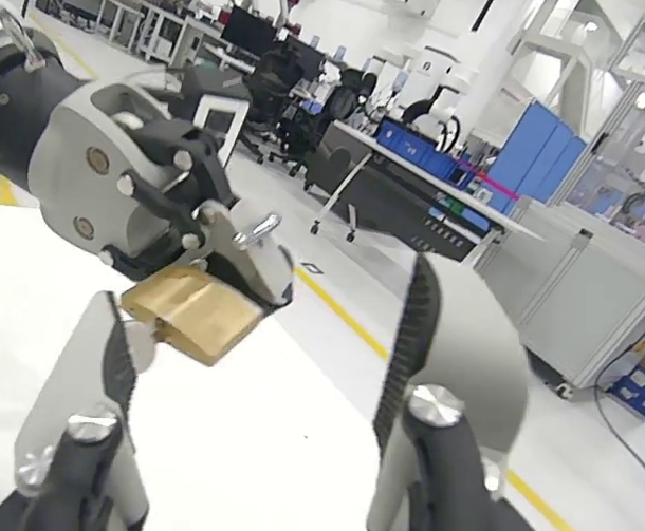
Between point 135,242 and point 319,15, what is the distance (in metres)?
7.100

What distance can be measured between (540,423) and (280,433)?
7.711 ft

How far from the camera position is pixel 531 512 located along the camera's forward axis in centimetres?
182.4

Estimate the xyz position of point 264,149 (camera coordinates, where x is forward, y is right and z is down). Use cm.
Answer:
(506.5, -53.4, -113.7)

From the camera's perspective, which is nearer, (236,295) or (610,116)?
(236,295)

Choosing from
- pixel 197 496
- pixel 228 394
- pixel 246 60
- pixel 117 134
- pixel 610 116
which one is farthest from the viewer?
pixel 246 60

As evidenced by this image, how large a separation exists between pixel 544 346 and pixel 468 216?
83.7 centimetres

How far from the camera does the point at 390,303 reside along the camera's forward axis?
2967 millimetres

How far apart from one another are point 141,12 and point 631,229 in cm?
522.2

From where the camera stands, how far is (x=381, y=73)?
464.7cm

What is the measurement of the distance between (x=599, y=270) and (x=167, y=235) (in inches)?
119.01

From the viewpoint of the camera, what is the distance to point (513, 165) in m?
6.509

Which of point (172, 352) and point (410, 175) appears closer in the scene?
point (172, 352)

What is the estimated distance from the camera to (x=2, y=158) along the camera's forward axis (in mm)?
202

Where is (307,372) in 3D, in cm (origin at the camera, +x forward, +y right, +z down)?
(56.9, -1.3, 12.1)

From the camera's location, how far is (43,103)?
0.195m

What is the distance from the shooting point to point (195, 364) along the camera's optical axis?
480mm

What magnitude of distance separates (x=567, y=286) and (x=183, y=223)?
3.085 meters

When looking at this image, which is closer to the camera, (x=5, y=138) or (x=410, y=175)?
(x=5, y=138)

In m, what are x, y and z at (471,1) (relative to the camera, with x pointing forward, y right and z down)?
(5.950, 1.636, -2.881)

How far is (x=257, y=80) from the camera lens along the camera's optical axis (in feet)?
14.872

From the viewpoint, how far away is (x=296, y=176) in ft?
15.773

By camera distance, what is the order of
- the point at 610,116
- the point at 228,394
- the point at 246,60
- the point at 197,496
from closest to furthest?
the point at 197,496
the point at 228,394
the point at 610,116
the point at 246,60
